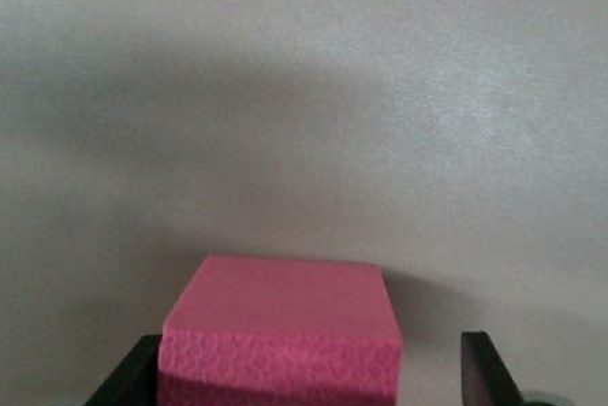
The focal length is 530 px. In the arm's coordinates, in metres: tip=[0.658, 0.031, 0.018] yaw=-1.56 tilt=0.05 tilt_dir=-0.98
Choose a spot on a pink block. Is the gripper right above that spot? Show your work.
Pink block: at (280, 361)
Spot straight below the gripper: (316, 345)
Gap right in the picture ≈ -0.008 m
Gap up in the picture ≈ 0.011 m, after correcting for the viewing angle (in raw pixels, the point is below the landing spot)
Picture right, in the arm's axes = (cos(yaw), sin(yaw)) = (cos(-1.56), sin(-1.56)) = (0.011, -1.000)
Picture up, in the arm's axes = (-sin(yaw), cos(yaw)) = (1.000, 0.011)
Move = gap right × picture right + gap up × picture up = -0.008 × (0.011, -1.000) + 0.011 × (1.000, 0.011) = (0.011, 0.008) m
Target = tip + move = (0.658, 0.031) + (0.011, 0.008) = (0.669, 0.039) m
Distance to move = √(0.011² + 0.008²) = 0.014 m
Lined up (within 0.02 m)? 0.014 < 0.02, so yes
